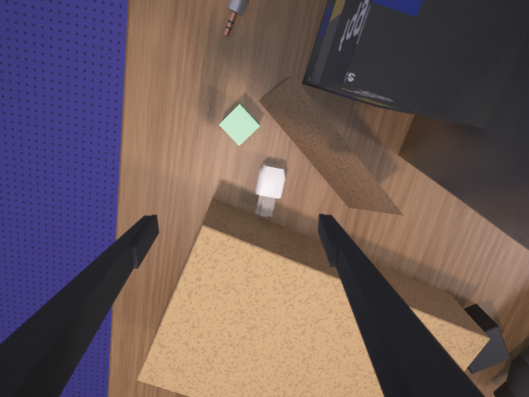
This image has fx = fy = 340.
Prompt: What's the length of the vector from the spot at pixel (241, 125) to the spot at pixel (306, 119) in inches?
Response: 1.6 inches

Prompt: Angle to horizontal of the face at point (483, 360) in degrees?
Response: 0 deg

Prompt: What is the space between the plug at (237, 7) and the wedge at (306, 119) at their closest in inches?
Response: 1.6 inches

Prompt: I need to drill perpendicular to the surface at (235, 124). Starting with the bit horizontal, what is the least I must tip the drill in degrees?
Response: 90 deg

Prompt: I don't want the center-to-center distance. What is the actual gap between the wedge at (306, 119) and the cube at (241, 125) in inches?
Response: 0.3 inches

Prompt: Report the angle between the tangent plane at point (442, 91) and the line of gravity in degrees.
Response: 90 deg

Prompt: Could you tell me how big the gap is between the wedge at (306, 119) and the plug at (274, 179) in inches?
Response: 0.6 inches

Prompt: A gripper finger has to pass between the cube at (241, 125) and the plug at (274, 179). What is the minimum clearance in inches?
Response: 0.8 inches

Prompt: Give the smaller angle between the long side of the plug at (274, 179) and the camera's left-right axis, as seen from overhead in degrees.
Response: 78 deg

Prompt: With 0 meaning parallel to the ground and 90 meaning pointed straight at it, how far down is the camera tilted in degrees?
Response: 71 deg

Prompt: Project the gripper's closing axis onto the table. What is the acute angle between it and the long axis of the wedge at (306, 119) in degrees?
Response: 49 deg

